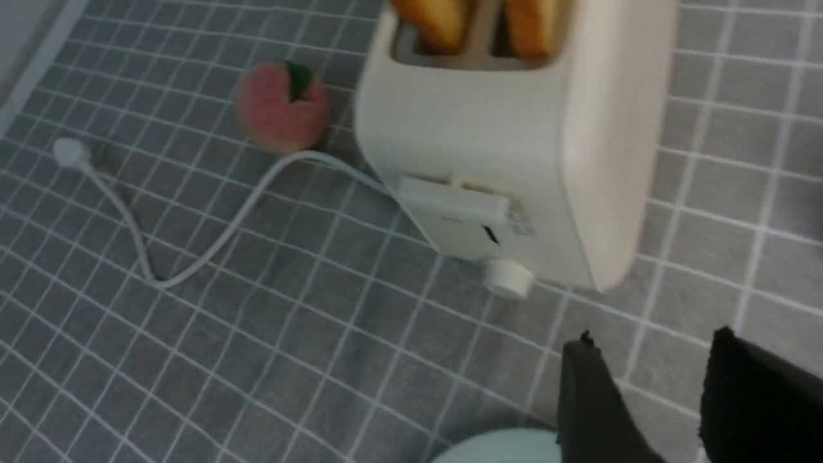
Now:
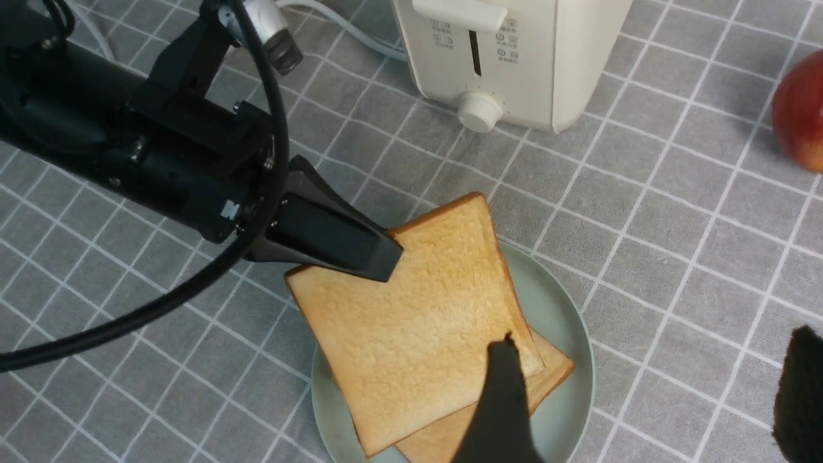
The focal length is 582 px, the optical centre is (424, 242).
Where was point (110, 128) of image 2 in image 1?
moved
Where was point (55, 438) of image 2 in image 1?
out of view
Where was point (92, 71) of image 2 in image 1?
moved
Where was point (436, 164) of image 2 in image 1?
[471, 331]
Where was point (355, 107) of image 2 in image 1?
[377, 264]
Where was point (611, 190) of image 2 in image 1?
[681, 353]
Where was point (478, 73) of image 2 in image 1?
[496, 241]
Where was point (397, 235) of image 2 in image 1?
moved
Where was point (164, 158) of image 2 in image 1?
moved
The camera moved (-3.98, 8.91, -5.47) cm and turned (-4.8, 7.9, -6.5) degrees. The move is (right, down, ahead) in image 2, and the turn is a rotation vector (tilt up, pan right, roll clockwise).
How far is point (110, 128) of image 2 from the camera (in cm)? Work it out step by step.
In image 1: it moved, so can't triangulate
Estimated depth ≈ 26.0 cm
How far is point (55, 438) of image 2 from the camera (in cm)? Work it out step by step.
In image 1: out of view, so can't triangulate
Estimated depth ≈ 45.1 cm
